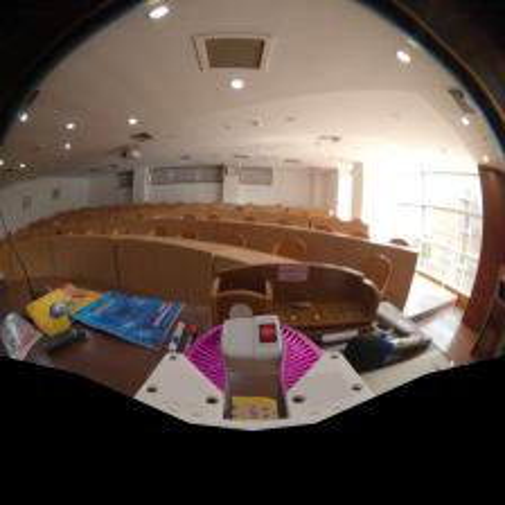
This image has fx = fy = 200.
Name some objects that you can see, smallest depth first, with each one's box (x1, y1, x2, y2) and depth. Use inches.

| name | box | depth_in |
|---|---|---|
| blue and white marker | [167, 322, 185, 354] | 13.8 |
| blue book | [72, 291, 185, 349] | 16.0 |
| wooden chair | [356, 255, 392, 295] | 63.7 |
| wooden chair | [225, 232, 246, 248] | 93.5 |
| wooden chair | [273, 237, 307, 262] | 93.6 |
| wooden chair | [176, 228, 198, 241] | 110.7 |
| wooden chair | [149, 225, 169, 237] | 117.7 |
| ceiling projector | [122, 144, 140, 158] | 118.0 |

